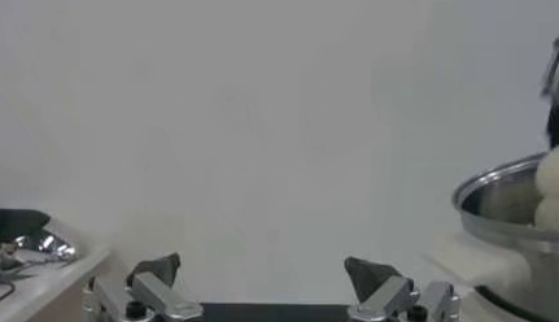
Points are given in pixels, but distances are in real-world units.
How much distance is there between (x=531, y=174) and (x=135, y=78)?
1.839ft

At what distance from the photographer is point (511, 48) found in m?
0.66

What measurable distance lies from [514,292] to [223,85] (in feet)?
1.61

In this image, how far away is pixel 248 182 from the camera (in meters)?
0.69

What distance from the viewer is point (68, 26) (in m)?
0.67

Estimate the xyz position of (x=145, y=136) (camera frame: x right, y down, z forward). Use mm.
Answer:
(-220, -39, 685)

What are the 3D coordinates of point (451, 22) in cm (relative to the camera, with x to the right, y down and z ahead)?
(25.8, -20.8, 66.1)

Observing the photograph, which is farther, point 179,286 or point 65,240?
point 179,286

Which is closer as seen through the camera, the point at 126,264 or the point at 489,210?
the point at 489,210

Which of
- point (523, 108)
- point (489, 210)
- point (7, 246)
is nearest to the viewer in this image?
point (489, 210)

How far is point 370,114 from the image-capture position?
67.9 centimetres

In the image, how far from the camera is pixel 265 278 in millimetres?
711

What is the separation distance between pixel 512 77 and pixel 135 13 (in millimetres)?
592

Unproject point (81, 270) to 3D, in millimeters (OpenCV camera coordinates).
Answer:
(-291, 160, 602)

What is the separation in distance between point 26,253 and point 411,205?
60.1cm

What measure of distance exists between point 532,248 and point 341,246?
420mm

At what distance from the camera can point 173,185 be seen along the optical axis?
0.69 metres

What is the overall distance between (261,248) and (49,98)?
430 mm

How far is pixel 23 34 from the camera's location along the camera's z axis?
66.8 cm

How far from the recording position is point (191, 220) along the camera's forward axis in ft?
2.30

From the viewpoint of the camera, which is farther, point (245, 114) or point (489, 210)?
point (245, 114)

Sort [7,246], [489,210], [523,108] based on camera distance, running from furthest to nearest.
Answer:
[523,108]
[7,246]
[489,210]

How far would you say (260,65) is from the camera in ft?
2.21
